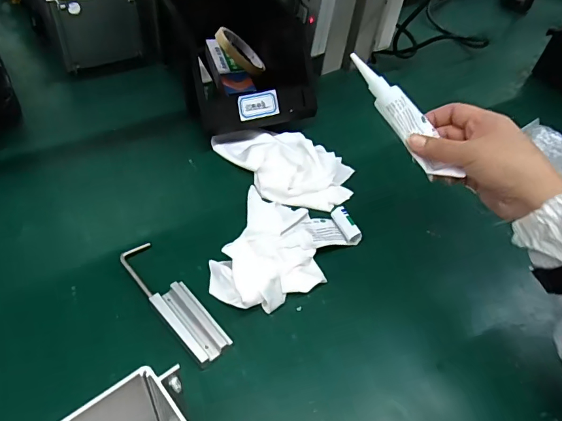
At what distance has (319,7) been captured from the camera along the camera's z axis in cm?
58.8

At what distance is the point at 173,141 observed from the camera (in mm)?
547

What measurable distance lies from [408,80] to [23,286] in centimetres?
61.0

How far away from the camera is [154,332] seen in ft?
1.230

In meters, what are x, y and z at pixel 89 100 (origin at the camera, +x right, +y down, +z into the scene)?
(-0.290, -0.167, 0.634)

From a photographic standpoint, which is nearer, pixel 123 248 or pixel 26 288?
pixel 26 288

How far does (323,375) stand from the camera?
0.370 meters

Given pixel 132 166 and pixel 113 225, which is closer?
pixel 113 225

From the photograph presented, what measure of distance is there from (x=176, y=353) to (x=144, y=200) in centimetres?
19.2

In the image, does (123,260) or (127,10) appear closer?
(123,260)

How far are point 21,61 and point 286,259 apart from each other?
744 millimetres

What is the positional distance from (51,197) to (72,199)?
0.077 feet

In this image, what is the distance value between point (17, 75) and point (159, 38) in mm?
385

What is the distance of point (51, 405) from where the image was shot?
0.332 metres

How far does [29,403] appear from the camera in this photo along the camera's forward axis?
328 millimetres

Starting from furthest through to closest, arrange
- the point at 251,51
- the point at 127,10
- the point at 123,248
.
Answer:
the point at 251,51, the point at 127,10, the point at 123,248

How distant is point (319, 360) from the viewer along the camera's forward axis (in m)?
0.380

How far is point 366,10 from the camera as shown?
63.8 centimetres

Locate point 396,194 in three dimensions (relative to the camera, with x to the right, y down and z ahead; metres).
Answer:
(0.138, -0.019, 0.525)

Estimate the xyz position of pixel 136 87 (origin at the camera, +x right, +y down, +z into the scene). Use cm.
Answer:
(-22.6, -19.3, 65.6)

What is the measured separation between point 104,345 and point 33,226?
0.165 metres

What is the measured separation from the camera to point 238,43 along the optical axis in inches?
25.93

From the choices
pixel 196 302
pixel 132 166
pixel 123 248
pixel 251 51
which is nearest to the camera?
pixel 196 302
